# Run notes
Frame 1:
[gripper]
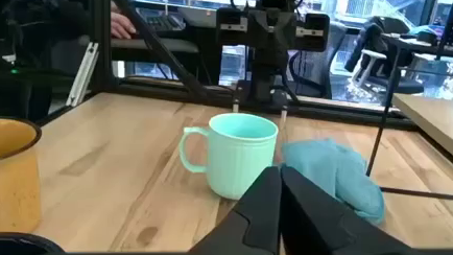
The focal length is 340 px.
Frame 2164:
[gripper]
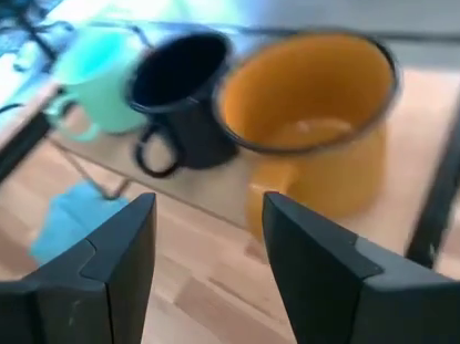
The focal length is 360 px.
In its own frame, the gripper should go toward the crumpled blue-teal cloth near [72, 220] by 16.1 centimetres to the left and 21.6 centimetres down.
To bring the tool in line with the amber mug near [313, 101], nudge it right.
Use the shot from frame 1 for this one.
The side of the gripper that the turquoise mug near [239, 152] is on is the left.
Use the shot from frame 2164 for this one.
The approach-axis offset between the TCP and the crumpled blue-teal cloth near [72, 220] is 33.4 centimetres.
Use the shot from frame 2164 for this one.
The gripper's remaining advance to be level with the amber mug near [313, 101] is 17.6 centimetres.
